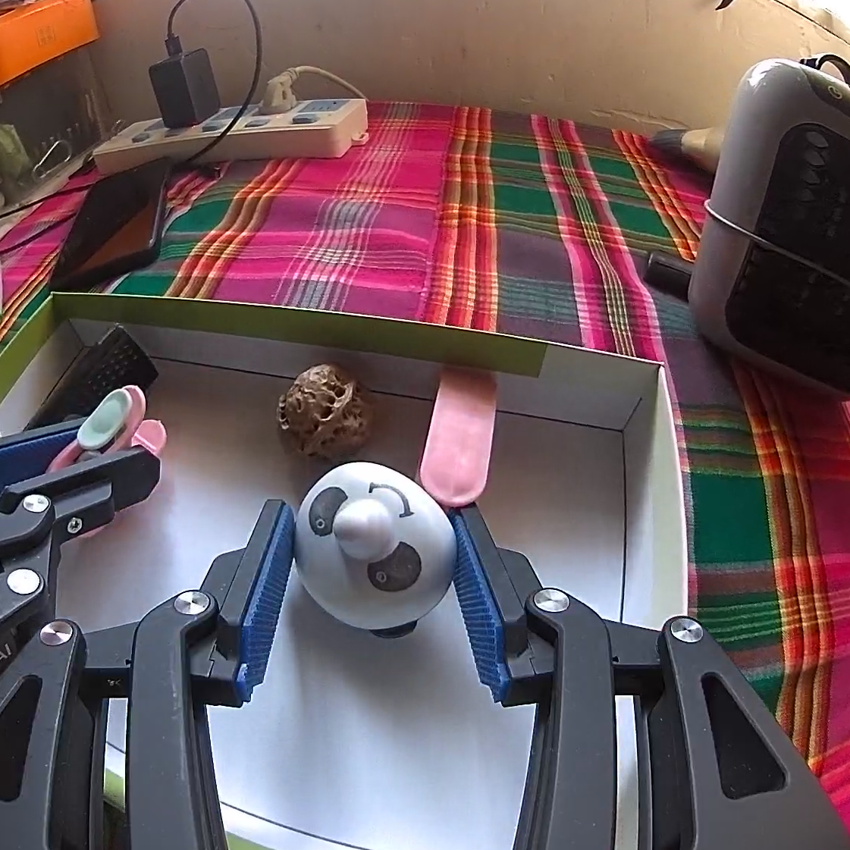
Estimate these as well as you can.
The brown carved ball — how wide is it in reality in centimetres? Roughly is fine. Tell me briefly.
About 3 centimeters.
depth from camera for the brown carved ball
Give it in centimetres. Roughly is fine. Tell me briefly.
The camera is 13 centimeters from the brown carved ball.
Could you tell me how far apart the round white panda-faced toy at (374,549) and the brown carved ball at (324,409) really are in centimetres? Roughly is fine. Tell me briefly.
~5 centimeters
